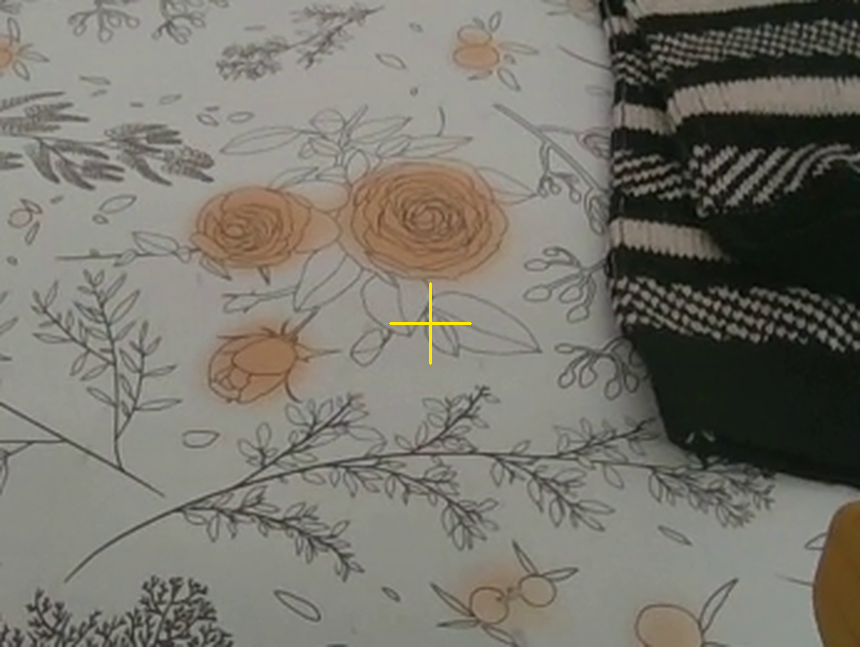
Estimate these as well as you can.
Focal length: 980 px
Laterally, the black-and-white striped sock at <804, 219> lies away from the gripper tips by 4.1 in to the right.
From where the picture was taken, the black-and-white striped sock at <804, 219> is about 8.6 in away.
